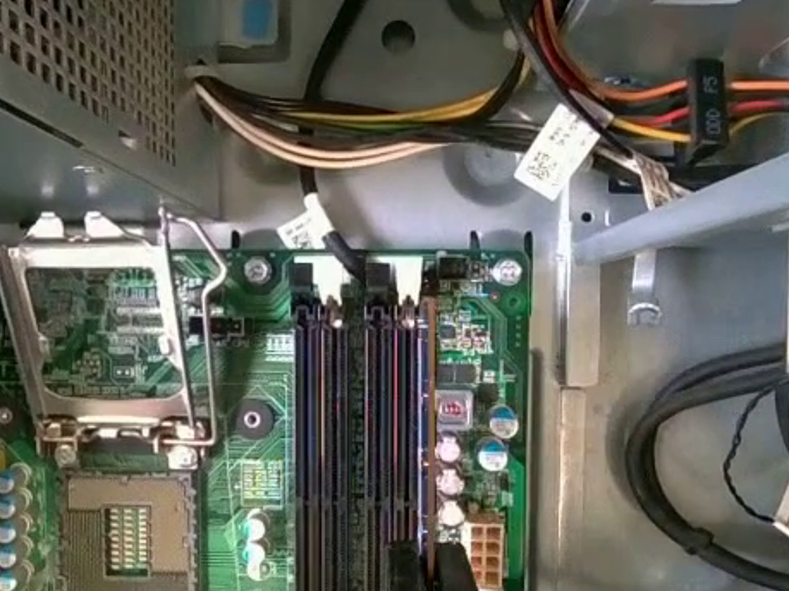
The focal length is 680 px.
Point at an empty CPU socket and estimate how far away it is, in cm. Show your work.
Pixel: (112, 536)
Endpoints: (62, 542), (193, 542)
Apparent size = 193 - 62 = 131 px
Actual size: about 3.9 cm
Depth = focal length * actual size / apparent size = 680 * 3.9 / 131 = 20.2 cm
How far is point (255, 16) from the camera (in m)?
0.203
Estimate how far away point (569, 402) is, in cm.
21.1
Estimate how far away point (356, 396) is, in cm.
19.3
